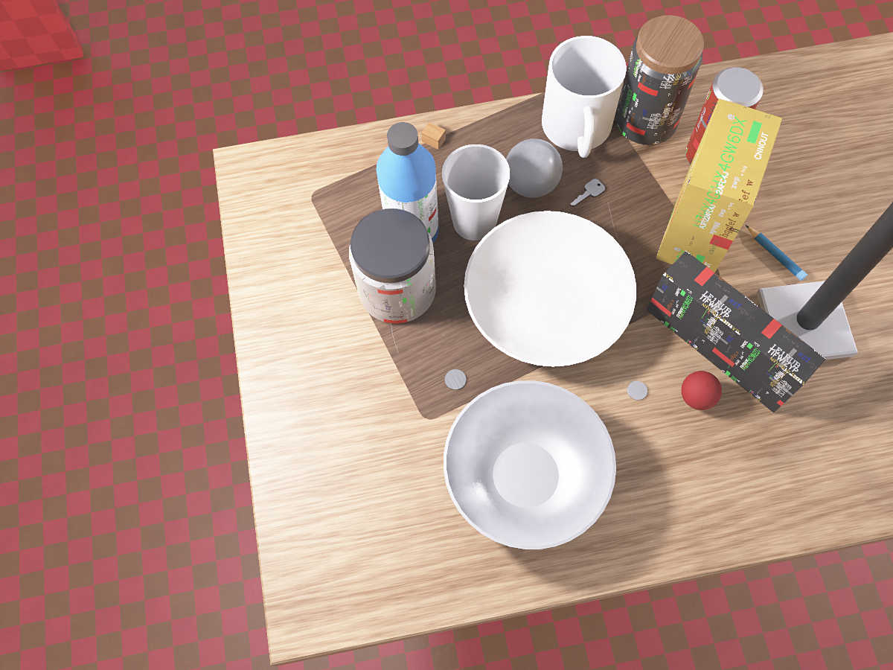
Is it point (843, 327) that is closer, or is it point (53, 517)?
point (843, 327)

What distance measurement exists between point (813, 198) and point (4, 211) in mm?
1644

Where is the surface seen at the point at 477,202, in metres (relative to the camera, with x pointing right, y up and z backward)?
(0.032, 0.138, -0.933)

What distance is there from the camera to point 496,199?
942 mm

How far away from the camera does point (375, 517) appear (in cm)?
91.2

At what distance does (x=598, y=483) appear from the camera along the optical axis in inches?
34.99

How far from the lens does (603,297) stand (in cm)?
98.6

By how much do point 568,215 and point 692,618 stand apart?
0.923 meters

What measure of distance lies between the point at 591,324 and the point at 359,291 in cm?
25.5

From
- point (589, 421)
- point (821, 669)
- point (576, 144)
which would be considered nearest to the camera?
point (589, 421)

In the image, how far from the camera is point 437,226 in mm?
1015

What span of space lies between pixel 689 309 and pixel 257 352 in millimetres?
464

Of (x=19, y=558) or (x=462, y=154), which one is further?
(x=19, y=558)

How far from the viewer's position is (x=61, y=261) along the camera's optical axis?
188.0 cm

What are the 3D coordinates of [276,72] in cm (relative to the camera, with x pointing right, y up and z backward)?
(-39.1, 60.4, -205.8)

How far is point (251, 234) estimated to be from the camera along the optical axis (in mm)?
1040

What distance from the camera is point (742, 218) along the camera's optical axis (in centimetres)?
88.6
